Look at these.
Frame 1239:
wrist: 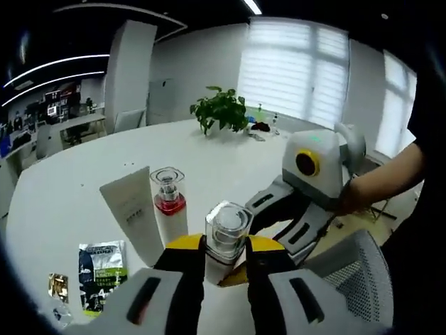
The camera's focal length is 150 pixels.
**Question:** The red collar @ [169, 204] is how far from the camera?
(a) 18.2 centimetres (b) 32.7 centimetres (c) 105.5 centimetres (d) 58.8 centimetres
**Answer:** a

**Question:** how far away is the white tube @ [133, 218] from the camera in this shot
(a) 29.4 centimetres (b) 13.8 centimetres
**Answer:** b

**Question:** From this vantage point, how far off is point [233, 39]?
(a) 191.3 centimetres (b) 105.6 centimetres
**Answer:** a

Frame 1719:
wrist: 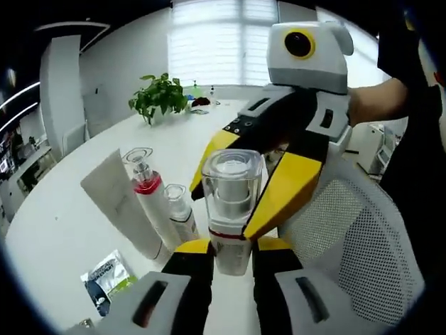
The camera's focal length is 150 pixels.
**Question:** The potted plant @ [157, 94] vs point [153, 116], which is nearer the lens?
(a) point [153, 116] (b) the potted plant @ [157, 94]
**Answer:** b

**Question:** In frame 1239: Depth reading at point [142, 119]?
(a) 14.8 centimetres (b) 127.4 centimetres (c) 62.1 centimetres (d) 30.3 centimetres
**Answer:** b

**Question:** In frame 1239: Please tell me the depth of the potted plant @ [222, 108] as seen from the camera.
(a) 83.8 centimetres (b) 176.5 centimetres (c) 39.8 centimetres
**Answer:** a

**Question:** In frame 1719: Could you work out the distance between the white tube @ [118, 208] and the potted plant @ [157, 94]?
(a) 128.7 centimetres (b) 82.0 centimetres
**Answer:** b

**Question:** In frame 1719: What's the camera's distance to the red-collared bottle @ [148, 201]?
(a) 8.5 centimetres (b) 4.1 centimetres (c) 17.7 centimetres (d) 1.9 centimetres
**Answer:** c

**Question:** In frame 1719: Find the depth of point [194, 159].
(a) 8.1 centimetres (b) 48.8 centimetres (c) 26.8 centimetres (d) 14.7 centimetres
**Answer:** b

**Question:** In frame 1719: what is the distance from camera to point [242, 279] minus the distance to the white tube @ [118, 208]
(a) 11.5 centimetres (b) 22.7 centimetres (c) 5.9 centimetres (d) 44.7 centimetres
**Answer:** c

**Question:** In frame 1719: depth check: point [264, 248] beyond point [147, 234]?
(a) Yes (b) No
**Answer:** b

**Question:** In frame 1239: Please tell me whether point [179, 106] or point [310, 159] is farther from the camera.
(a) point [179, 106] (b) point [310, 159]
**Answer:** a

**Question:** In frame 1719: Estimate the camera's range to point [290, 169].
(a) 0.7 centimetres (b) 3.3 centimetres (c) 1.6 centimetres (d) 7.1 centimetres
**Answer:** d

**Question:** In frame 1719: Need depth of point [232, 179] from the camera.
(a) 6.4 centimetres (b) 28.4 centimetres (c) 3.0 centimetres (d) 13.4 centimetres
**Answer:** a

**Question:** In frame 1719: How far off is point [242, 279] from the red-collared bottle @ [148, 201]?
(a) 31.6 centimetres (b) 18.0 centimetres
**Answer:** b

